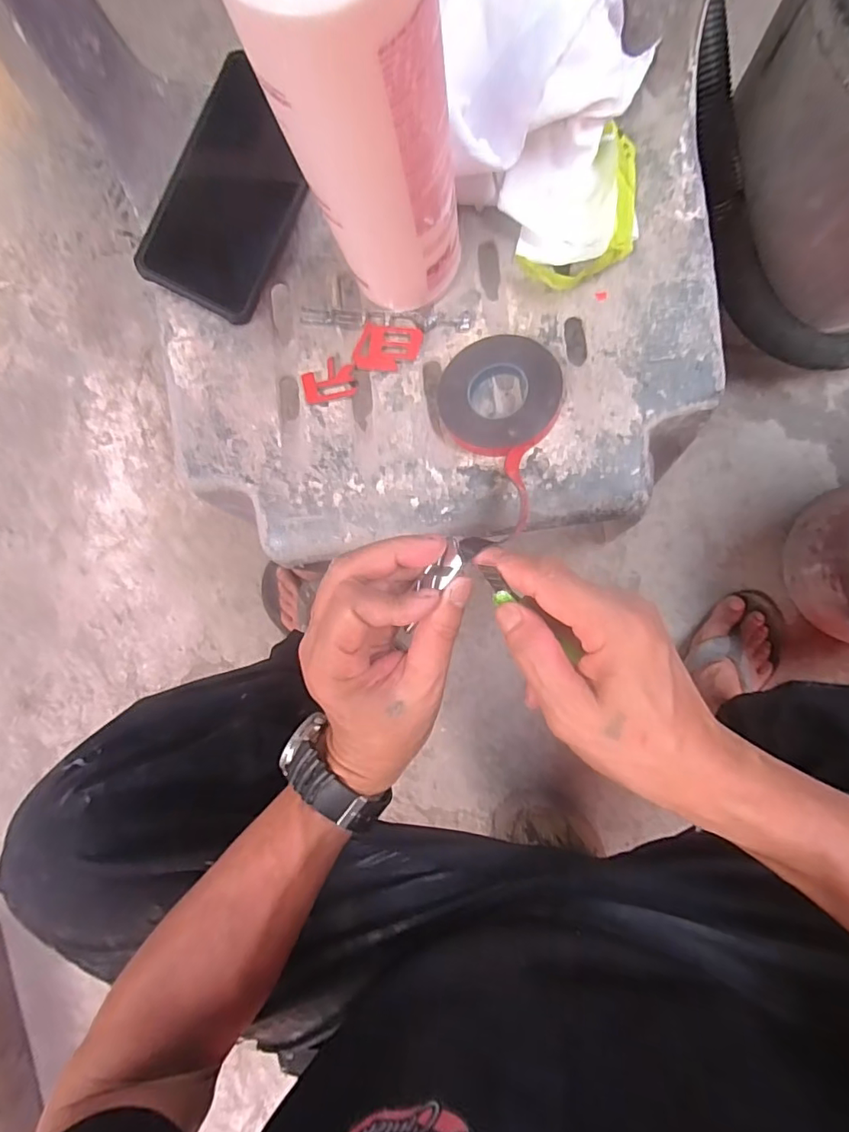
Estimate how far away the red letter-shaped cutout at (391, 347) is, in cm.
38.3
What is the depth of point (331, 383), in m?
0.377
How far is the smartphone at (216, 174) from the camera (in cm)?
37.3
